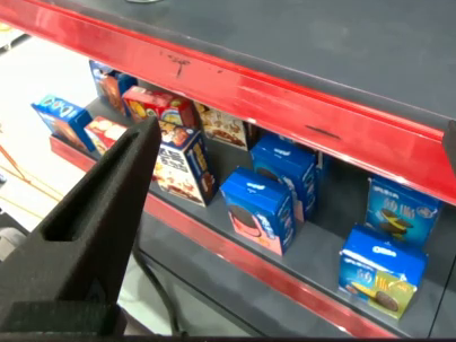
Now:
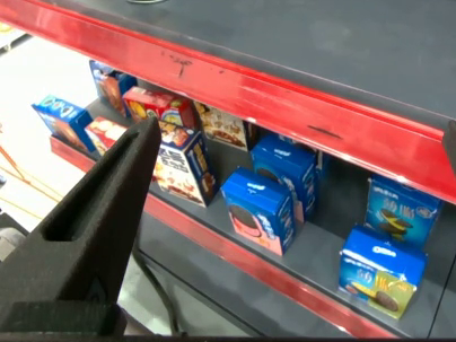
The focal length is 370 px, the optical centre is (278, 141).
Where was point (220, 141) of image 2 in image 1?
[220, 141]
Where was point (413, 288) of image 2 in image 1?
[413, 288]
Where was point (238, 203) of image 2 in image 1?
[238, 203]
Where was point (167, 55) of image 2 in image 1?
[166, 55]
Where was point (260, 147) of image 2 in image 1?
[259, 146]
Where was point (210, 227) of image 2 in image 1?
[210, 227]
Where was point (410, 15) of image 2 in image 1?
[410, 14]
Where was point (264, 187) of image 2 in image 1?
[264, 187]
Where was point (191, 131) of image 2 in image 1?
[190, 131]
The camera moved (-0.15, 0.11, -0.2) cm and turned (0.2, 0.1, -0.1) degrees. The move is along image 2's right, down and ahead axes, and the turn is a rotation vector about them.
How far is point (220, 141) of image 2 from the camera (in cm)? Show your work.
In image 1: (220, 141)
Lens distortion: small
With the camera's turn undone = (220, 141) rotated by (-0.2, -0.1, 0.1) degrees = (219, 142)
Parallax in x = 219 - 220 = -1 px, too small to triangulate
Depth by eye ≈ 76.9 cm
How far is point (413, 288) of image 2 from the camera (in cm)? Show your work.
In image 1: (413, 288)
Lens distortion: small
With the camera's turn undone = (413, 288) rotated by (-0.2, -0.1, 0.1) degrees = (412, 290)
Parallax in y = 290 - 288 = 2 px, too small to triangulate
Depth by eye ≈ 43.5 cm
